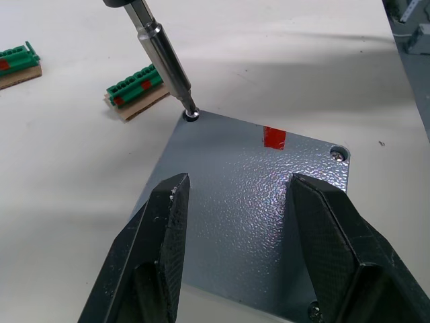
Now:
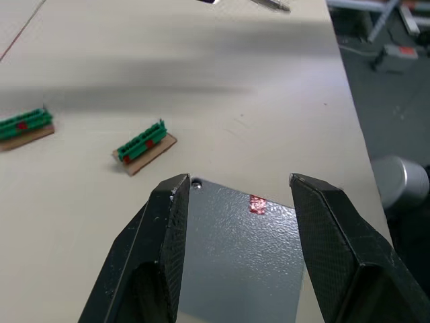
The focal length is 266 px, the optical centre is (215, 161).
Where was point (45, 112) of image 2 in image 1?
[30, 50]
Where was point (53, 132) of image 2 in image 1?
[40, 75]
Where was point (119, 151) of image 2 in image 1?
[109, 90]
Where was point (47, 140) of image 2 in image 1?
[33, 83]
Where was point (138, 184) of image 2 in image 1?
[133, 130]
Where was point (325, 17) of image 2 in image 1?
out of view
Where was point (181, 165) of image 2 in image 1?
hidden
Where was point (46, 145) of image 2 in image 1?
[32, 90]
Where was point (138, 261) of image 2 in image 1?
on the gripper
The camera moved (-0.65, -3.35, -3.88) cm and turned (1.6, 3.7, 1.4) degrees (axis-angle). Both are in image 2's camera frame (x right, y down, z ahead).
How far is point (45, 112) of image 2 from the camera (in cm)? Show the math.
Same point in image 1: (30, 50)
Lens distortion: small
Without the rotation = (30, 50) rotated by (-1.6, -3.7, -1.4) degrees = (3, 58)
Disparity in y = 58 - 112 = -54 px
Pixels from centre = 58 - 161 = -103 px
Depth = (focal length * move down - pixels from centre * move ahead) / disparity = (266 * (-3.35) - (-103) * (-3.88)) / (-54) = (-891.1 - 399.64) / (-54) = -1290.74 / (-54) = 23.9 cm
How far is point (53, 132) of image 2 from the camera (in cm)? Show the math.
Same point in image 1: (40, 75)
Lens distortion: small
Without the rotation = (40, 75) rotated by (-1.6, -3.7, -1.4) degrees = (14, 84)
Disparity in y = 84 - 132 = -48 px
Pixels from centre = 84 - 161 = -77 px
Depth = (focal length * move down - pixels from centre * move ahead) / disparity = (266 * (-3.35) - (-77) * (-3.88)) / (-48) = (-891.1 - 298.76) / (-48) = -1189.86 / (-48) = 24.8 cm
